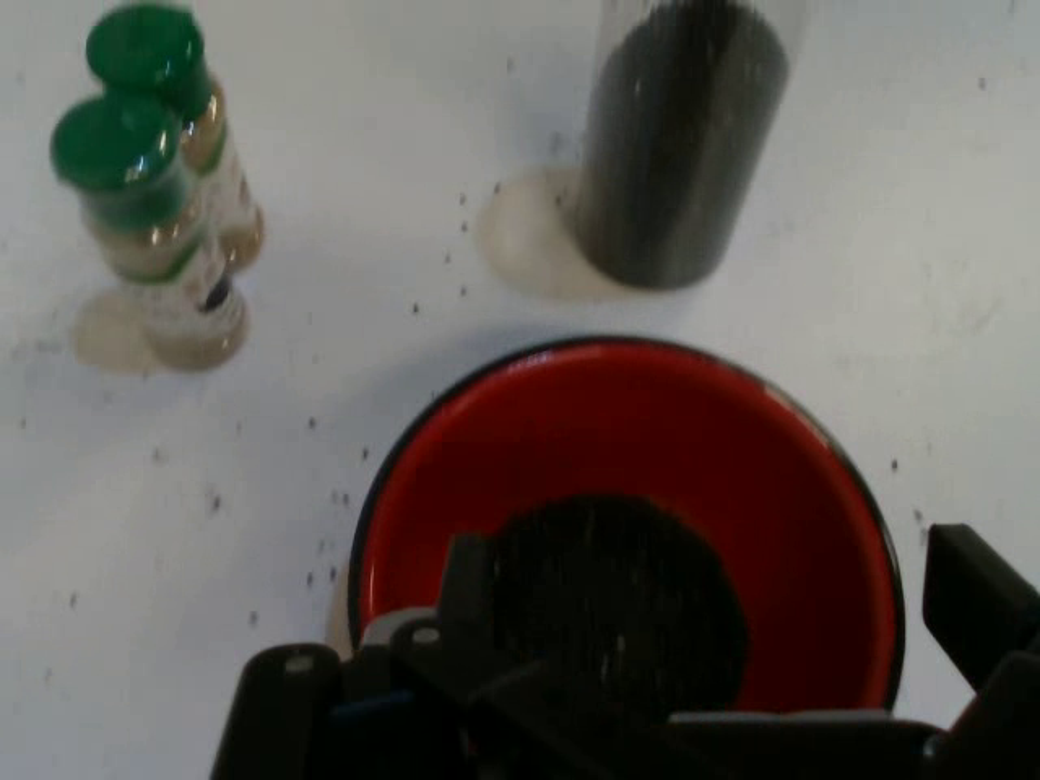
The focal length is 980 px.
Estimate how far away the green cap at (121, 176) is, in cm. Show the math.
Real size ≈ 4.2 cm
Endpoints: (107, 93), (130, 229)
Apparent size = √((130 − 107)² + (229 − 93)²) = 138 px
Distance = focal length × real size / apparent size = 980 × 4.2 / 138 = 29.8 cm
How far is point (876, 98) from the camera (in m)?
0.45
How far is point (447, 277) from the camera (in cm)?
40.0
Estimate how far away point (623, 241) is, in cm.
37.9
